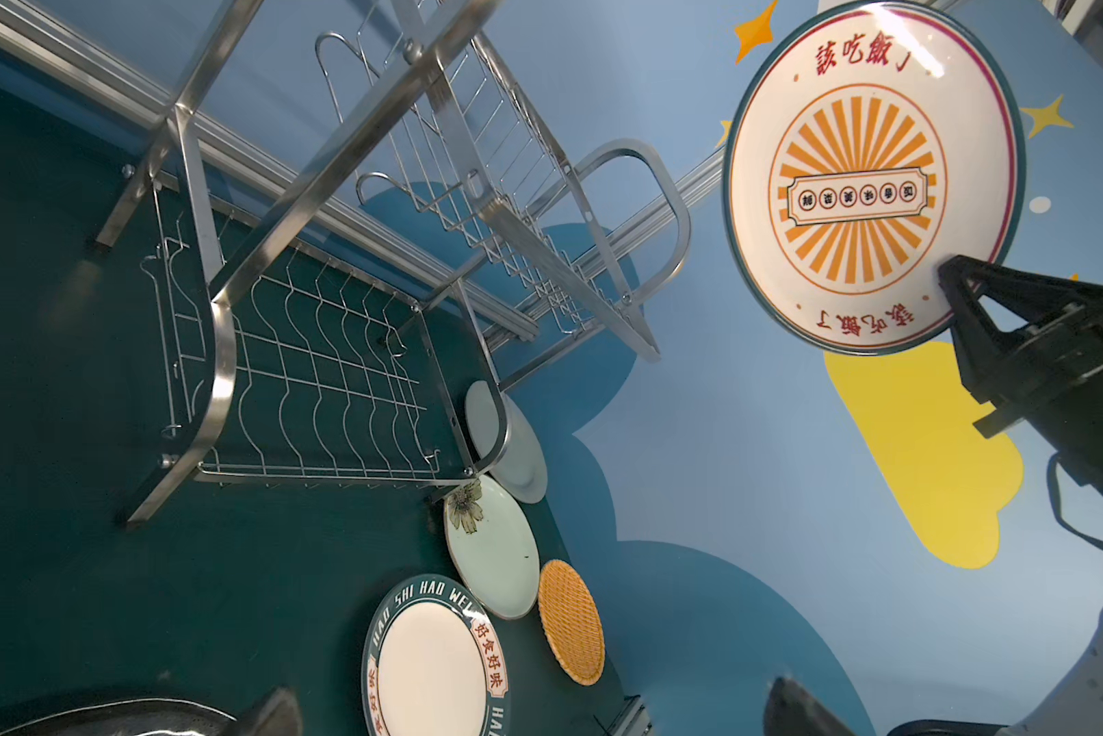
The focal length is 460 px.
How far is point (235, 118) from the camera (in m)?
0.456
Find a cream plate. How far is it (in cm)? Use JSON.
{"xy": [872, 152], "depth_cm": 28.8}
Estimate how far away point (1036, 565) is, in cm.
59.1
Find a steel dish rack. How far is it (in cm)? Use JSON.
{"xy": [302, 372], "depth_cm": 48.6}
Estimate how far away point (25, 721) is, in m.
0.242
